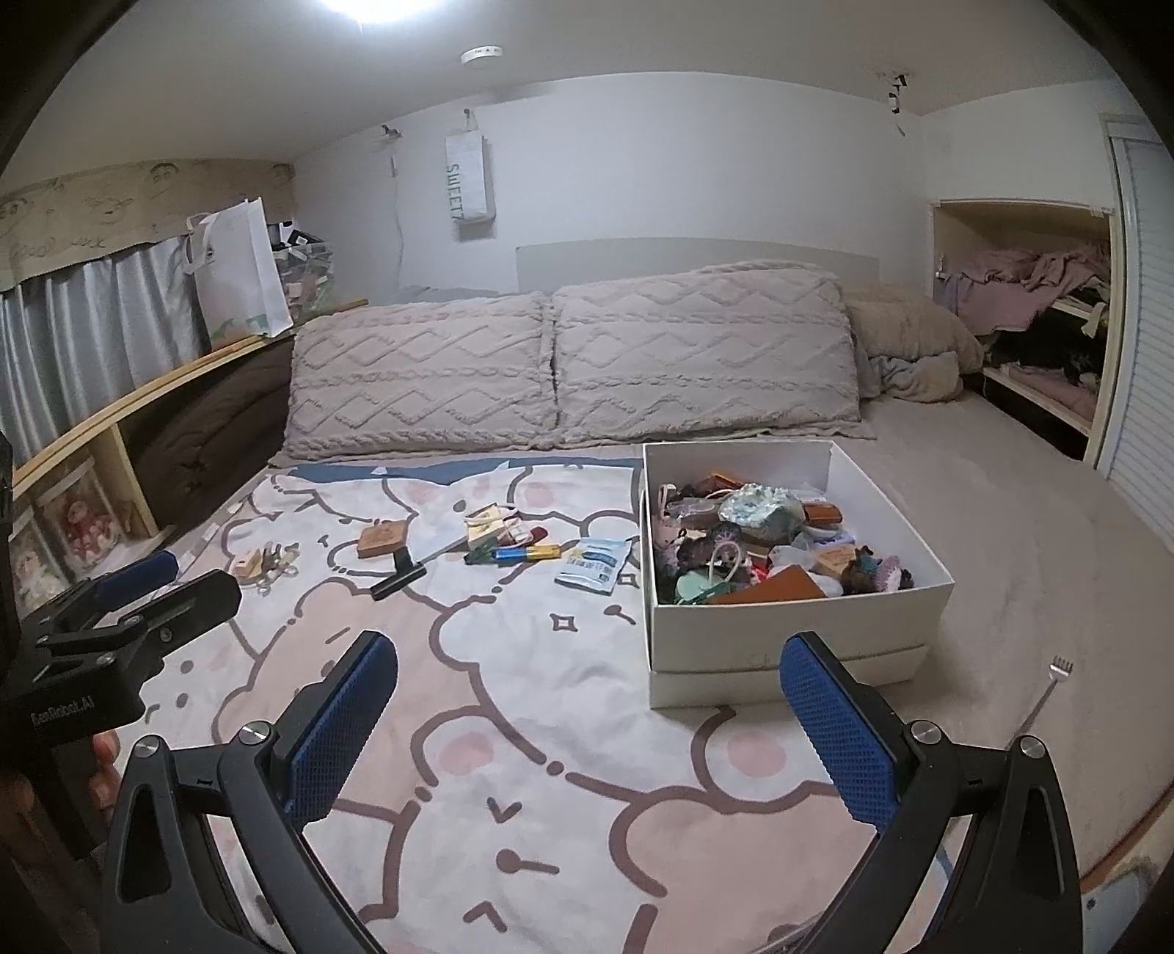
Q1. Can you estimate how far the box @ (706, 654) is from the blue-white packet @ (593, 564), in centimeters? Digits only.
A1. 22.4

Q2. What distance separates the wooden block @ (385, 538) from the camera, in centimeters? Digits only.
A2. 61.1

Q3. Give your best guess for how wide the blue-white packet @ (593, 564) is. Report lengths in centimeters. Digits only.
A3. 7.0

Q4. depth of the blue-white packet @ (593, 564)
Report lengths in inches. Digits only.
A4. 20.7

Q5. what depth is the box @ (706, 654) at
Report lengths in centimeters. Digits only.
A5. 32.4

